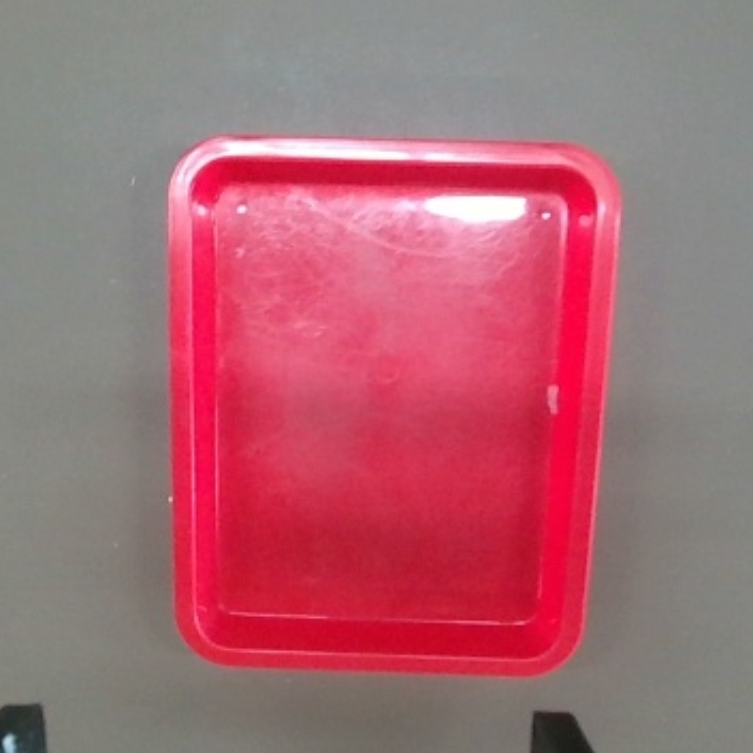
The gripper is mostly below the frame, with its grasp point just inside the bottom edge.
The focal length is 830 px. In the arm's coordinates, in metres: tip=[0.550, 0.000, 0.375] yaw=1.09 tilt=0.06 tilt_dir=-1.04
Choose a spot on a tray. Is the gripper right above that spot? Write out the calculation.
Tray: pixel (389, 404)
Going straight down, the gripper lands at: (348, 419)
Offset right in the image ≈ 0.026 m
Offset up in the image ≈ 0.010 m
Image right, in the arm's axes = (cos(yaw), sin(yaw)) = (cos(1.09), sin(1.09)) = (0.462, 0.887)
Image up, in the arm's axes = (-sin(yaw), cos(yaw)) = (-0.887, 0.462)
Move = offset right × image right + offset up × image up = 0.026 × (0.462, 0.887) + 0.010 × (-0.887, 0.462) = (0.003, 0.028) m
Goal = tip + move = (0.550, 0.000) + (0.003, 0.028) = (0.553, 0.028) m
Length of the move = √(0.003² + 0.028²) = 0.028 m
Lined up (within 0.02 m)? 0.028 ≥ 0.02, so no
